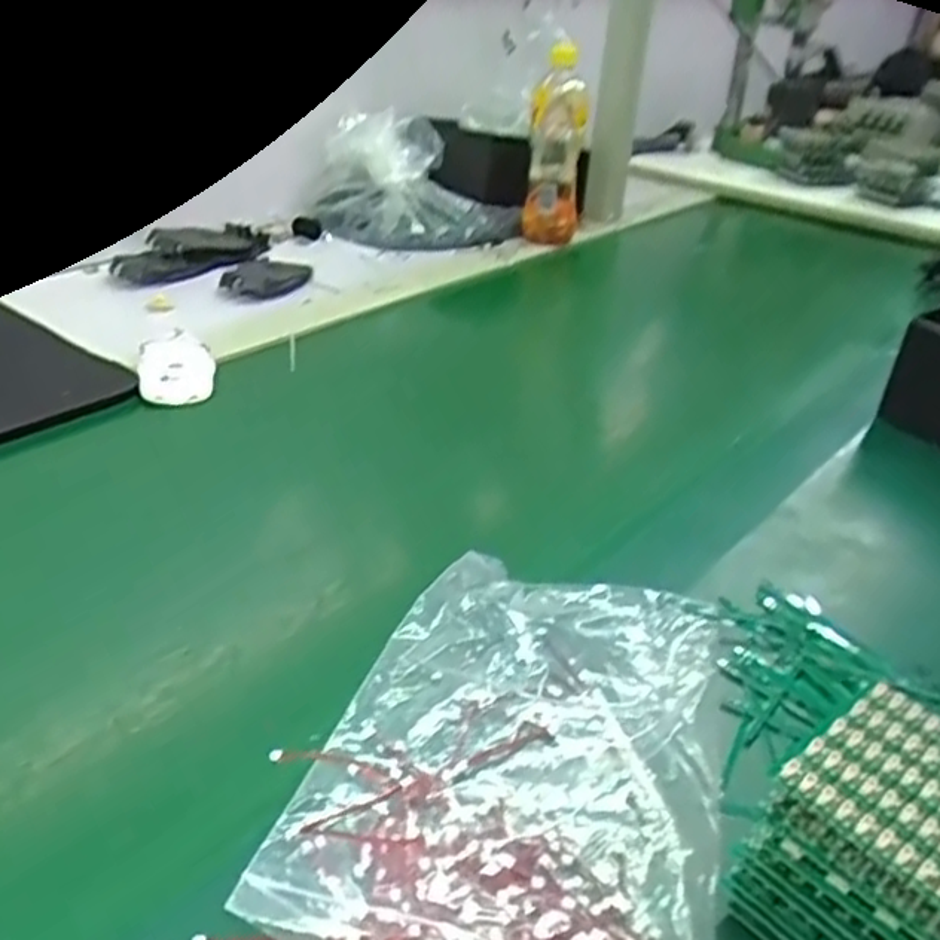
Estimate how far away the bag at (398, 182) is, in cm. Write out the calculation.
Opposite edges: (324, 170), (520, 212)
Physical span ≈ 24.3 cm
Apparent span = √((520 - 324)² + (212 - 170)²) = 200 px
Focal length ≈ 910 px
Depth = focal length × physical span / apparent span = 910 × 24.3 / 200 = 110.6 cm
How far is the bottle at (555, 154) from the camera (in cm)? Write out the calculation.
Opposite edges: (566, 39), (548, 245)
Physical span ≈ 24.2 cm
Apparent span = √((566 - 548)² + (245 - 39)²) = 207 px
Depth = focal length × physical span / apparent span = 910 × 24.2 / 207 = 106.4 cm
